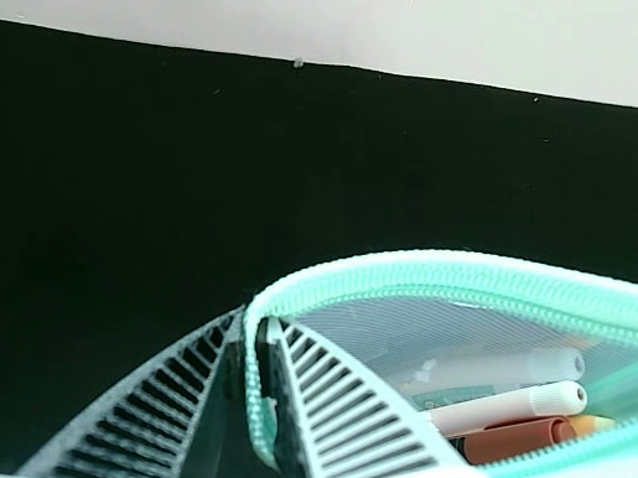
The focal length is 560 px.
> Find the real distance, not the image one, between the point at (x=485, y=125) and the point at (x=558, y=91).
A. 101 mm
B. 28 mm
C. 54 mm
C
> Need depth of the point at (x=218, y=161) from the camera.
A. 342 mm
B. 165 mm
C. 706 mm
A
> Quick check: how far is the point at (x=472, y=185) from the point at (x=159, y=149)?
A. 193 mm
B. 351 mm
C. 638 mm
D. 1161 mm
A
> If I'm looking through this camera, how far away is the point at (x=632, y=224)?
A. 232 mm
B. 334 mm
B
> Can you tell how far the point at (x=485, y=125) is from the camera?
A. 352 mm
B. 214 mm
A
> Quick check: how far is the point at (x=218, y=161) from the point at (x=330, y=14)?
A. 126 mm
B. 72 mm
A
